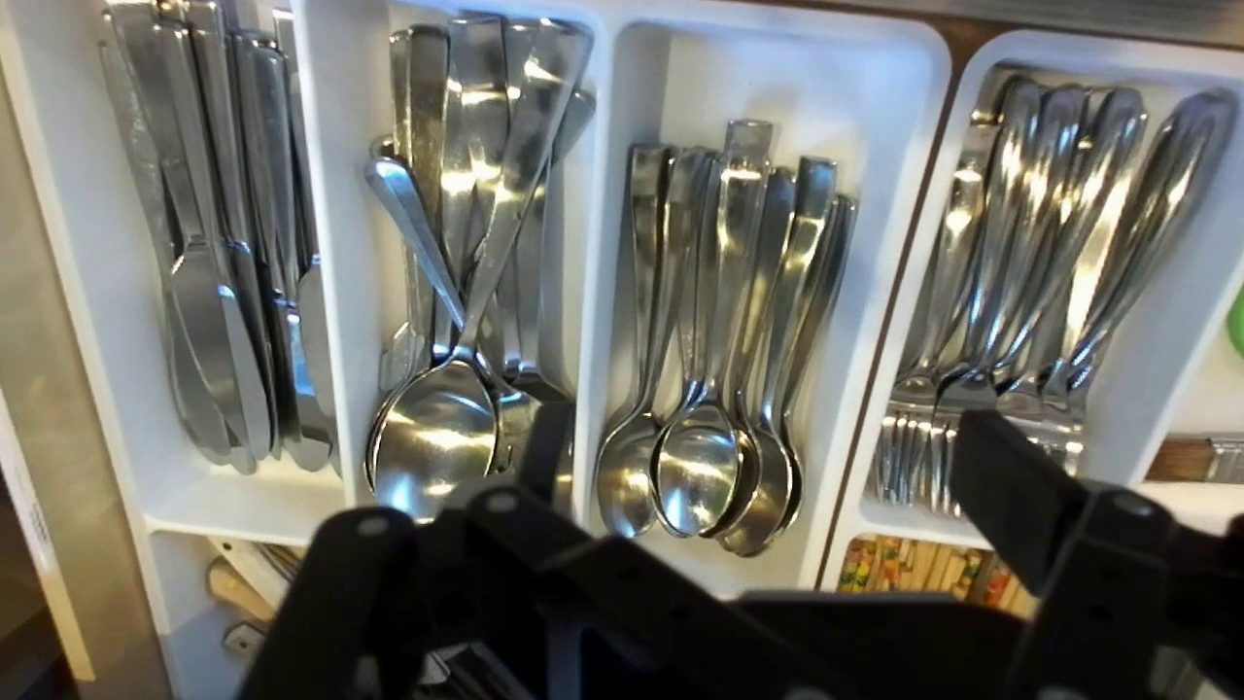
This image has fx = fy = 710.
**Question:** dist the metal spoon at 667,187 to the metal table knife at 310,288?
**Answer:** 17.8cm

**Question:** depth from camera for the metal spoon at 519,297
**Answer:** 33.5cm

